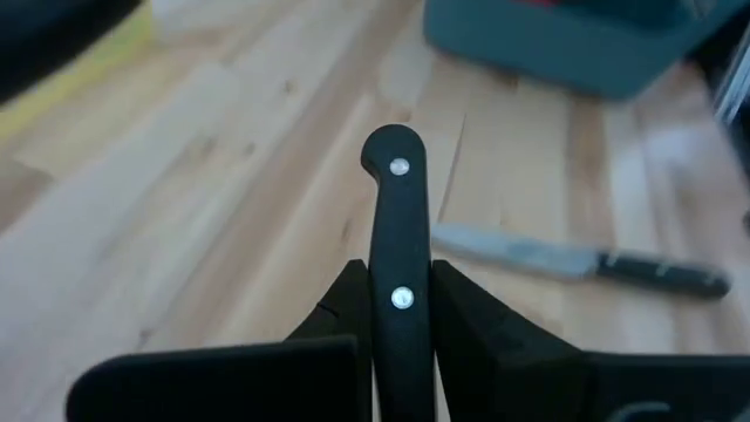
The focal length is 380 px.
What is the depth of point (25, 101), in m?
0.247
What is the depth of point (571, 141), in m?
0.339
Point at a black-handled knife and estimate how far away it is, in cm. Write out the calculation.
Position in the image: (699, 280)
Edge pixels: (578, 278), (583, 248)
Size in pixels = sqrt((583 - 578)^2 + (278 - 248)^2) = 30 px
Physical size ≈ 2.1 cm
Distance = focal length * physical size / size in pixels = 380 * 2.1 / 30 = 26.6 cm
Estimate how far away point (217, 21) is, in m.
0.350
